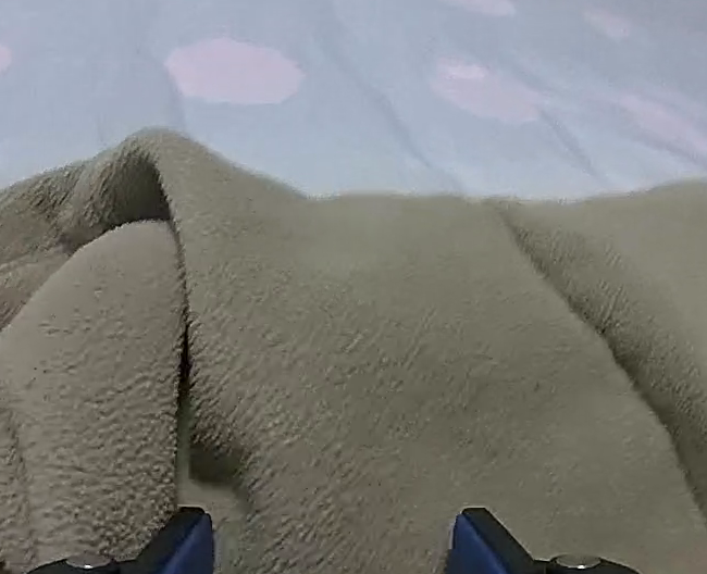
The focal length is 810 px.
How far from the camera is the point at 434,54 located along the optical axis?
484 millimetres

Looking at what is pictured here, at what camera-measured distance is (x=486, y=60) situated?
0.505 m

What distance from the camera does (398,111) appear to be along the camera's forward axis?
40.9 centimetres

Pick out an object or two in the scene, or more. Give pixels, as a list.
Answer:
- beige fleece garment (389, 372)

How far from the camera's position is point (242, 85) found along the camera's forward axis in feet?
1.264

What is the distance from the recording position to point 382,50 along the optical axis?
0.465 meters

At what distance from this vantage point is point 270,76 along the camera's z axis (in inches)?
15.69
